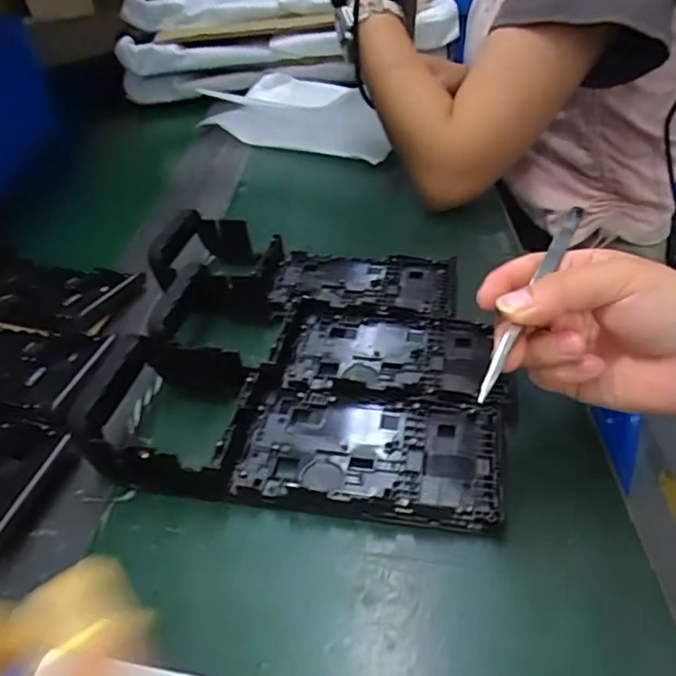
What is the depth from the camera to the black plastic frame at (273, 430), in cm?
30.3
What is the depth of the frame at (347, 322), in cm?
36.5
